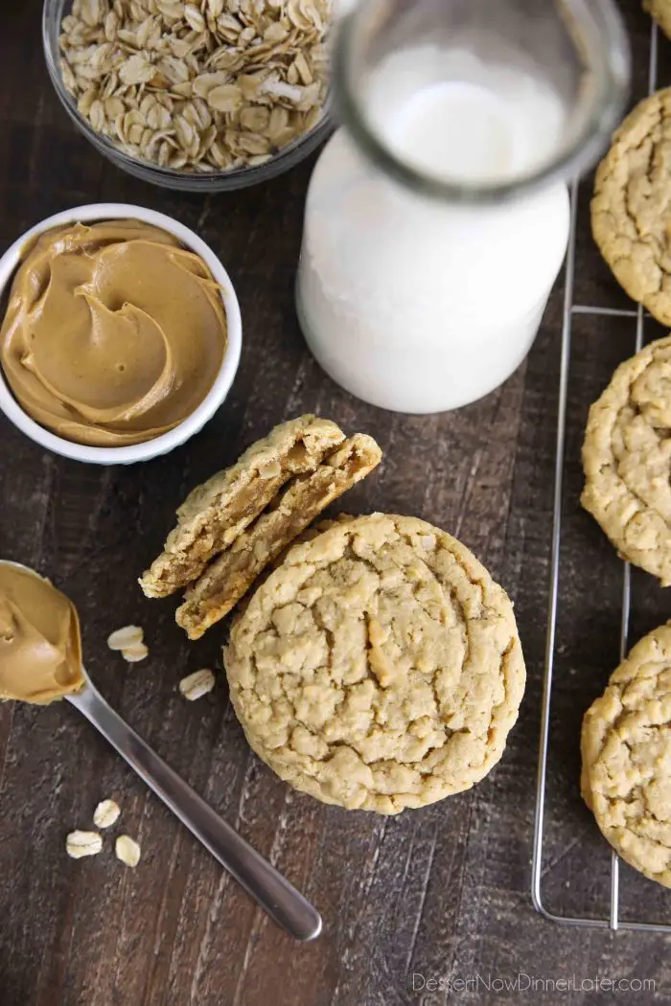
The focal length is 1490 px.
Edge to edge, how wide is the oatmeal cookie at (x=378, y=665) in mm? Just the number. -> 81
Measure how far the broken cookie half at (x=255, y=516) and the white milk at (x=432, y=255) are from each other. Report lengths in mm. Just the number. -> 99
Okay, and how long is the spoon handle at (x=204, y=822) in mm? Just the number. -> 98
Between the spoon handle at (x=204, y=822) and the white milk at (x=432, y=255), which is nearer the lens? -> white milk
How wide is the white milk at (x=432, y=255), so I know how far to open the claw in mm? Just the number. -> 63
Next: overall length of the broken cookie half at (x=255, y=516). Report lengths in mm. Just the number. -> 75
